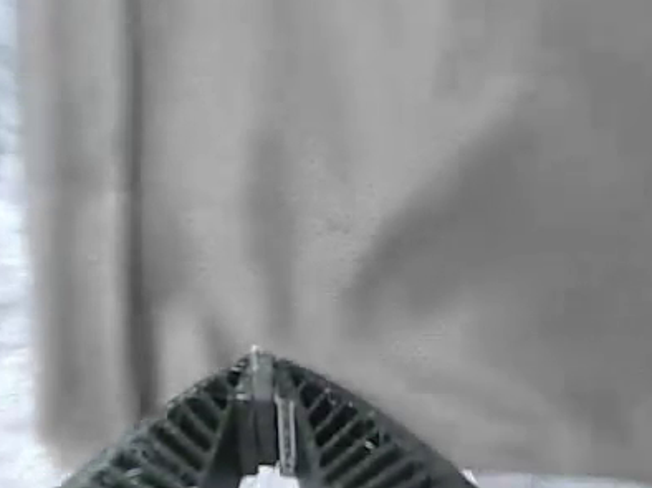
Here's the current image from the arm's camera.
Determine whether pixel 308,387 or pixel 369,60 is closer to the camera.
Pixel 308,387
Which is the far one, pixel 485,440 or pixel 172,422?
Pixel 485,440
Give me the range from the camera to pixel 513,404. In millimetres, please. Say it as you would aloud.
One hundred fifty-nine millimetres
